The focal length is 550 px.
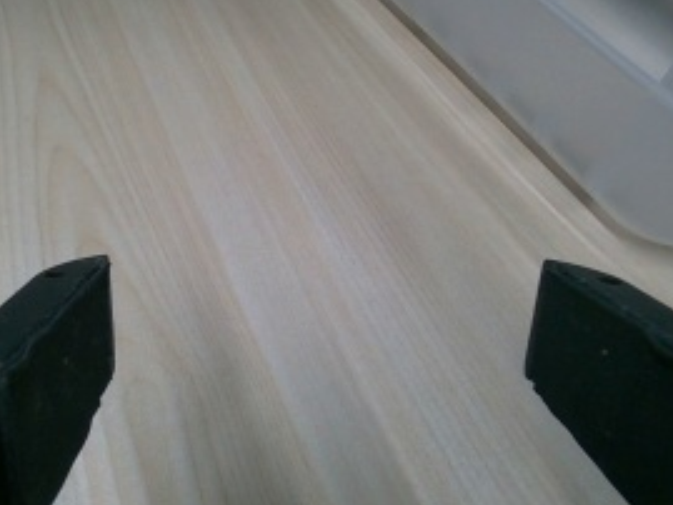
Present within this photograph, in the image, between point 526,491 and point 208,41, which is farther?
point 208,41

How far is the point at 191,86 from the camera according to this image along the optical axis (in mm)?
208

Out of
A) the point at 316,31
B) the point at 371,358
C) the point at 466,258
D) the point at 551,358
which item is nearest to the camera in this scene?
the point at 551,358

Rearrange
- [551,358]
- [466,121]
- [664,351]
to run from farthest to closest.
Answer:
[466,121]
[551,358]
[664,351]

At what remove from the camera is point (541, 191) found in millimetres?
194

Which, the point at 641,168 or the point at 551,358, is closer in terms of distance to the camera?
the point at 551,358

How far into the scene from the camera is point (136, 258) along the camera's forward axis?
6.40 inches

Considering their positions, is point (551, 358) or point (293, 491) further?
point (293, 491)

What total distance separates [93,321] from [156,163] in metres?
0.111

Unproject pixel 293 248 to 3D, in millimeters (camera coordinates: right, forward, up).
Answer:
(-14, 171, 1)

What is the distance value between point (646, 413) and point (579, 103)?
12.6 centimetres

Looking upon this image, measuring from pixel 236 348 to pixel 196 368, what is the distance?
0.040ft

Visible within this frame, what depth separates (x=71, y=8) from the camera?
0.230 meters

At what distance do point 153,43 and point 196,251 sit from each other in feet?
0.357

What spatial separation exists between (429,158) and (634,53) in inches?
4.43

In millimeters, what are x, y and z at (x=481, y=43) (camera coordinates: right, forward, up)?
(51, 199, 74)

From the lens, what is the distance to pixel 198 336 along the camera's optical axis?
0.495 feet

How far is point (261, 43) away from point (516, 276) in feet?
0.455

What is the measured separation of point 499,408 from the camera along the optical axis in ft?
0.492

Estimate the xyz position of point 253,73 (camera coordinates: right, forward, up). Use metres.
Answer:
(-0.033, 0.215, 0.072)

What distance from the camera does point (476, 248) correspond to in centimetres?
17.8

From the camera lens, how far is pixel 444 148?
201mm

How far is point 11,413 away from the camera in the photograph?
6.2 cm
